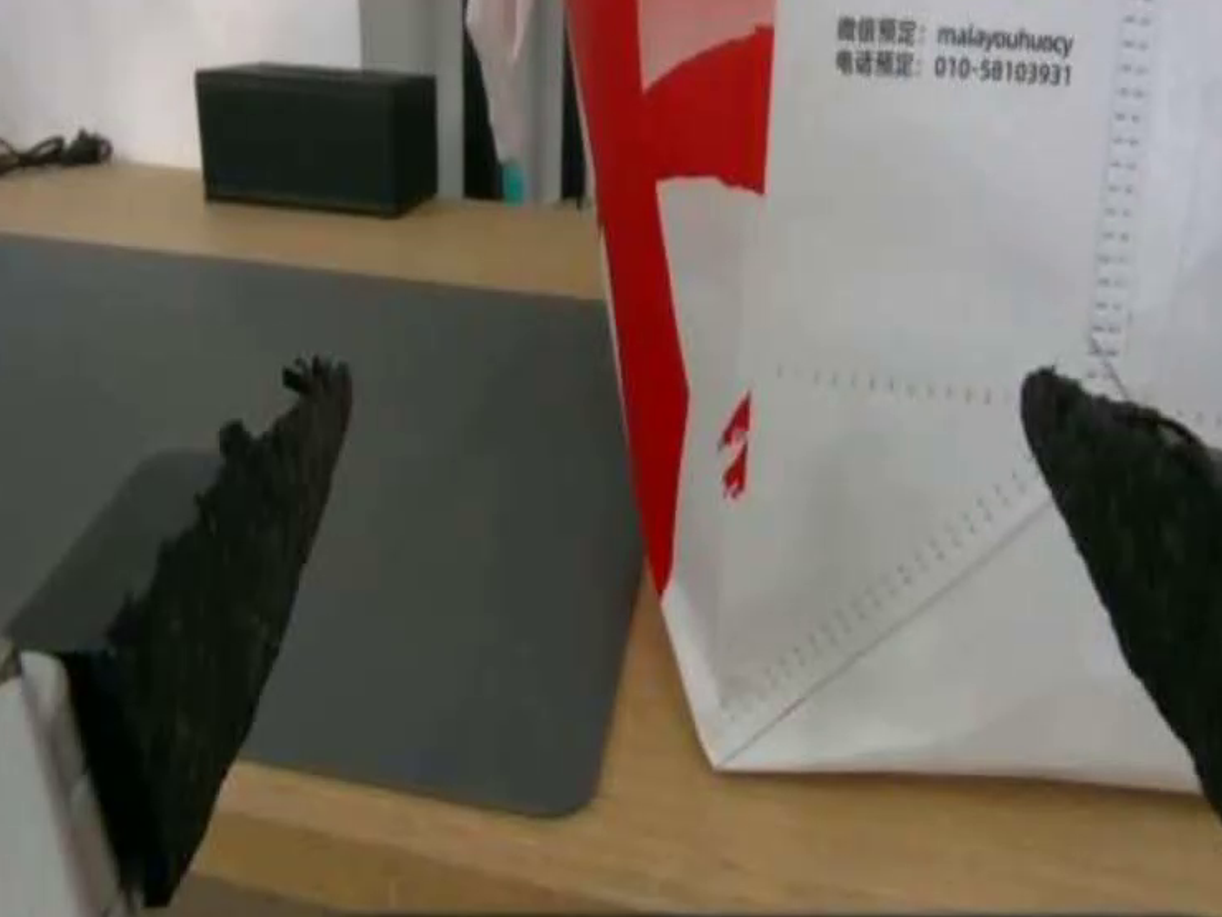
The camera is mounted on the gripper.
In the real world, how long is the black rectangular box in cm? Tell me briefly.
It comes to about 22.5 cm.

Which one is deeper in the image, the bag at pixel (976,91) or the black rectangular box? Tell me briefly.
the black rectangular box

